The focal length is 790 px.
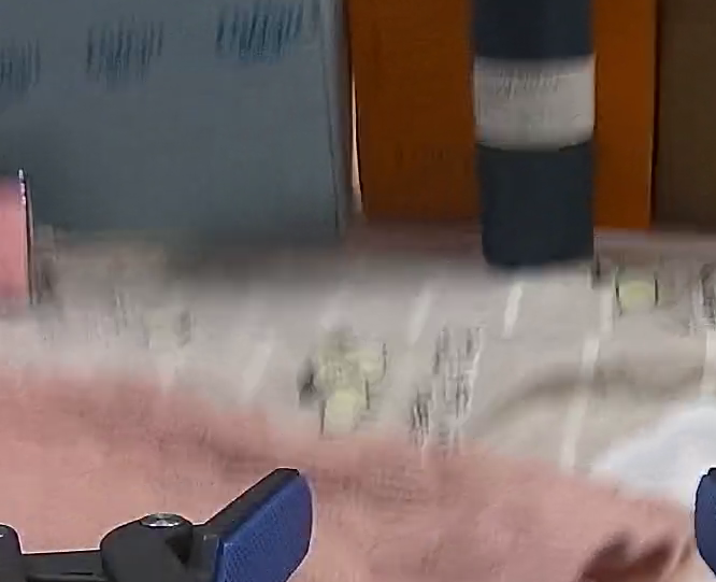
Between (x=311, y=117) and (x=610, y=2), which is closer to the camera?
(x=610, y=2)

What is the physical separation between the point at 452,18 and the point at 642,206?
6.47 inches

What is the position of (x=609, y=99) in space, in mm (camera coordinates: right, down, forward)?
(146, -114, 452)

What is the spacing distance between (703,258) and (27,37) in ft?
1.457

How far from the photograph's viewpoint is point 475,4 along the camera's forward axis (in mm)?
406

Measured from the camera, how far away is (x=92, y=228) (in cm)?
53.3

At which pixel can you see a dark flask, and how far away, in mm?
(531, 59), 401 mm

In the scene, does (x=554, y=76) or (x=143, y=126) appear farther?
(x=143, y=126)

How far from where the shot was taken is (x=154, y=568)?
8.5 cm

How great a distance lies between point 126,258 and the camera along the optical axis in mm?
510

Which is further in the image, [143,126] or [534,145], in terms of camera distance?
[143,126]

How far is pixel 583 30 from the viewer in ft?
1.312

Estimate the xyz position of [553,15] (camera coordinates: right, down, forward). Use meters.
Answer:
(0.097, -0.143, 0.392)

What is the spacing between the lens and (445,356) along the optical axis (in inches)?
12.74

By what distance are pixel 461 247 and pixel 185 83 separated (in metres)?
0.203

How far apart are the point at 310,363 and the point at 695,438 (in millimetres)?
161

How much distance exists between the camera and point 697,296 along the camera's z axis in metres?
0.373

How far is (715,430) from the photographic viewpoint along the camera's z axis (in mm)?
241
